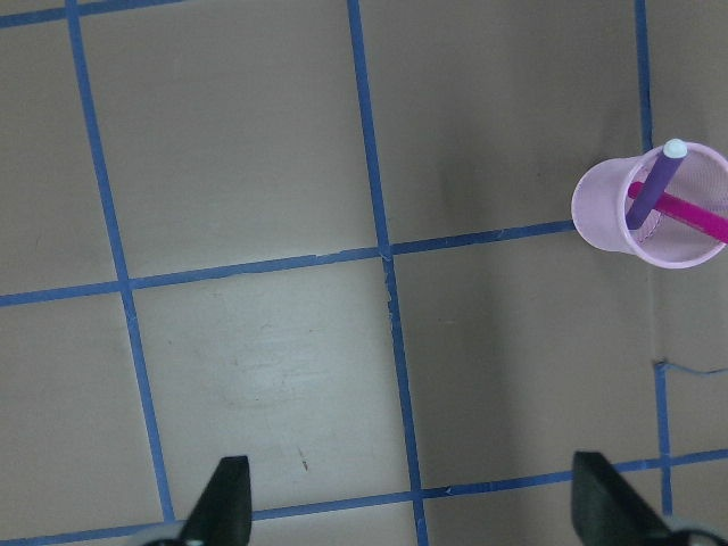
**Question:** How far back from the lens is the surface at (484, 66)?
**Answer:** 0.458 m.

**Question:** Taking depth into account, what's the distance between the surface at (372, 139) and the surface at (222, 347)?
**Answer:** 0.235 m.

**Question:** Roughly how far is the surface at (675, 129) from the surface at (199, 309) in the actual scene?
**Answer:** 0.457 m.

**Question:** Give me the depth of the surface at (138, 251).
**Answer:** 0.478 m.

**Question:** How far back from the lens is the surface at (199, 309)?
**Answer:** 0.485 m.

